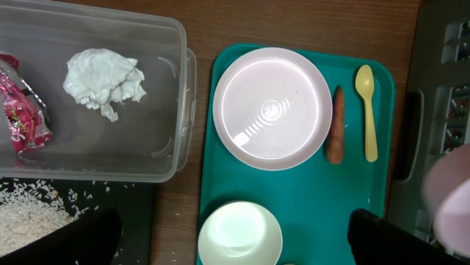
- You're trying to reach the red shiny wrapper at (30, 132). Move left or right?
- left
- You're trying to reach the teal tray at (312, 193). Move left or right?
- right
- You're trying to reach the round white-pink plate at (273, 107). Move left or right?
- right
- Forward gap along the tool axis between gripper tips and the teal tray at (312, 193), in inches?
- approximately 9.4 inches
- Give the end-effector-frame move to the bowl at (240, 234), all three parts. I need it in inches.
- 0.3 inches to the right, 9.3 inches down, 7.7 inches forward
- Along the gripper's pointing direction, how far is the fingertip plane from the red shiny wrapper at (30, 132), in inches?
- approximately 8.2 inches
- What's the approach distance from the fingertips to the round white-pink plate at (273, 107), in inches?
- approximately 11.3 inches
